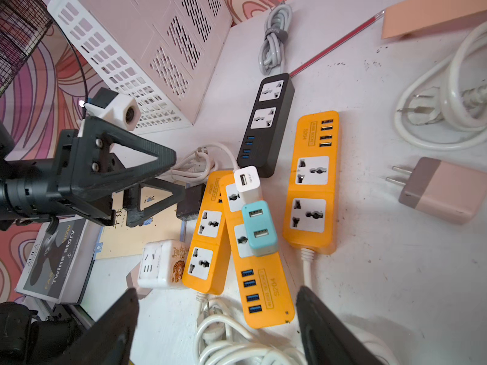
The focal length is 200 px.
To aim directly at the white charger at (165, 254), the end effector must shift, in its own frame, down.
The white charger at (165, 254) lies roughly 194 mm from the fingertips.
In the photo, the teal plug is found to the right of the gripper.
